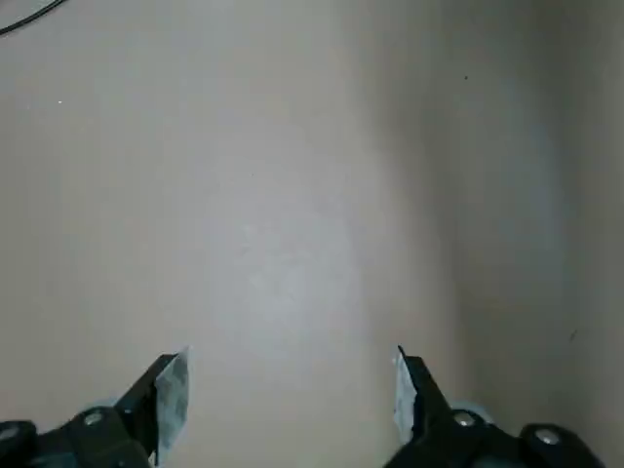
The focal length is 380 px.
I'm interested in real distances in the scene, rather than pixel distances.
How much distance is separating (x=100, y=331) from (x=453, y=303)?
1.803 feet

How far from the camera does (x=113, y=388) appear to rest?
626 millimetres

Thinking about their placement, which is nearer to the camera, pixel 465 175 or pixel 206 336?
pixel 465 175

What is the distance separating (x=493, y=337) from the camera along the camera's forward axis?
0.554m

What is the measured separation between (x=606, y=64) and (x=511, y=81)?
112mm

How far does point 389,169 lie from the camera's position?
1.674 ft

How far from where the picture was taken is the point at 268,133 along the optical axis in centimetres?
51.1

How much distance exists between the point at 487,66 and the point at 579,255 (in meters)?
0.285

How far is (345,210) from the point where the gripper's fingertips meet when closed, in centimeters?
38.6

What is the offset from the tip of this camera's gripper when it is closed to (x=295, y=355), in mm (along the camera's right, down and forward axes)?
(-19, 129, 429)

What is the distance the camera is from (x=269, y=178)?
526 millimetres

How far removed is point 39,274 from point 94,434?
62.3 centimetres

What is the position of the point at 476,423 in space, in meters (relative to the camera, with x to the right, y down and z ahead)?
(0.040, 0.046, 0.093)

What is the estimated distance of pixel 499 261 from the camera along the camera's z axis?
1.730 ft

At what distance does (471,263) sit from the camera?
531 millimetres

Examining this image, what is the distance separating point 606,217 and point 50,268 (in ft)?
2.656

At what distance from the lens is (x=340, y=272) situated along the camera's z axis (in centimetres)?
54.9

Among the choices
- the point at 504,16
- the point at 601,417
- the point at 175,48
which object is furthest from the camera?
the point at 601,417

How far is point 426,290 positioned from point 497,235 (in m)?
0.123

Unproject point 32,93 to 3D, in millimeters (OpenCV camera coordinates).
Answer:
(-392, -204, 523)

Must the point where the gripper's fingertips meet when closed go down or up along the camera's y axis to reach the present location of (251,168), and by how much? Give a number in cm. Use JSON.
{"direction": "up", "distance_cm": 14.9}

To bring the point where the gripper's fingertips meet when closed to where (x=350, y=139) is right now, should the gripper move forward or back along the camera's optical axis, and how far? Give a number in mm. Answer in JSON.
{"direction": "forward", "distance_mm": 349}

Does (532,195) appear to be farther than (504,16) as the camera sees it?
Yes

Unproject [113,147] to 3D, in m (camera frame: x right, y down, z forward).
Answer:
(-0.283, -0.130, 0.532)

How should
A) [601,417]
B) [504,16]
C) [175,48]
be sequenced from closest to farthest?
[504,16], [175,48], [601,417]

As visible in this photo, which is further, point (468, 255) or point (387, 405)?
point (387, 405)

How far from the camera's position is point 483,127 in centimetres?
48.9
